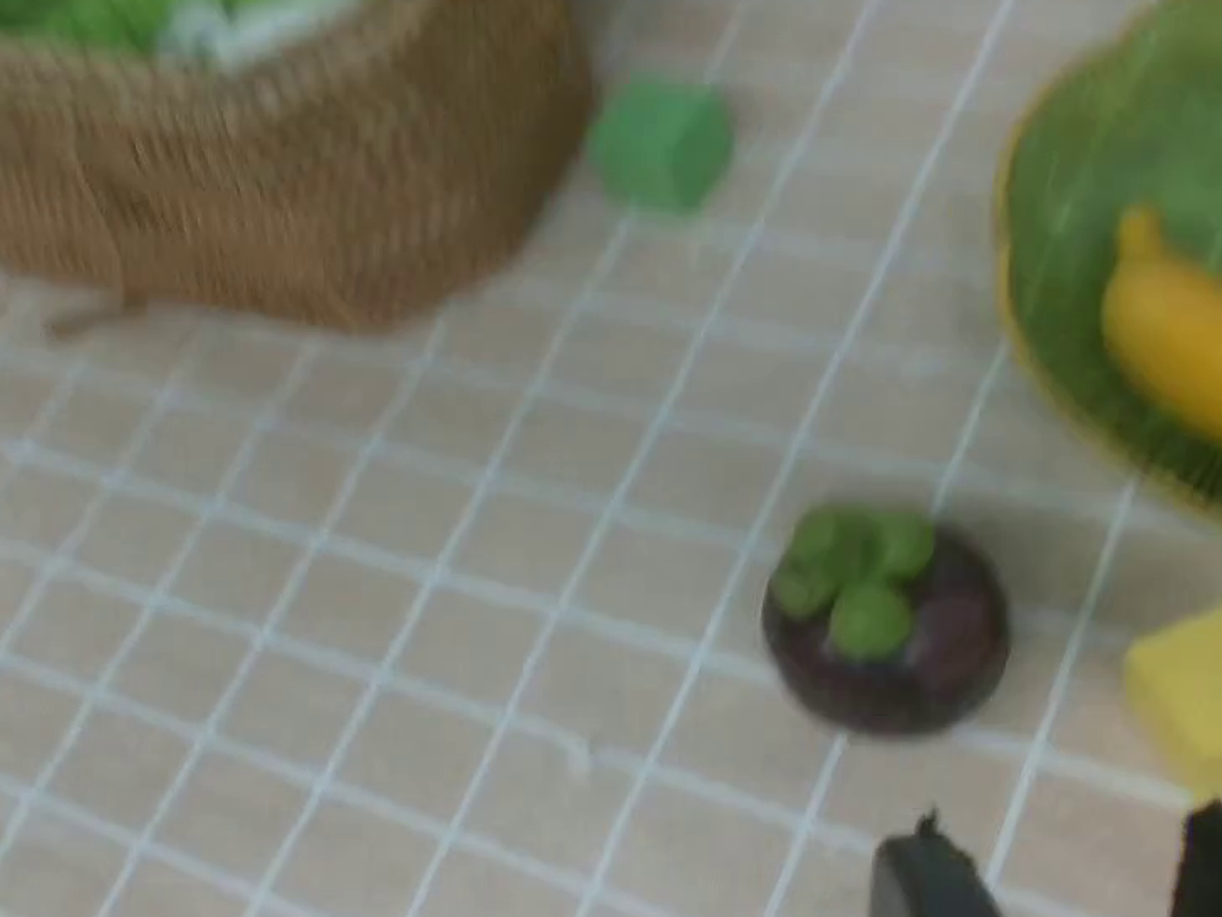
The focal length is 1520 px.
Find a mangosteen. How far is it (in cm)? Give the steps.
Position in the image: (885, 606)
Edges: (763, 608), (1007, 636)
Span in the image = √((1007 − 763)² + (636 − 608)²) = 246 px
Actual span ≈ 6.2 cm
Depth = focal length × actual span / span in the image = 1520 × 6.2 / 246 = 38.3 cm
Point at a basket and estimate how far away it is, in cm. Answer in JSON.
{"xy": [312, 186], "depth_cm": 49.3}
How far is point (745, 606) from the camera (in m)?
0.461
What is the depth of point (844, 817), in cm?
41.8
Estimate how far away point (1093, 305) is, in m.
0.457
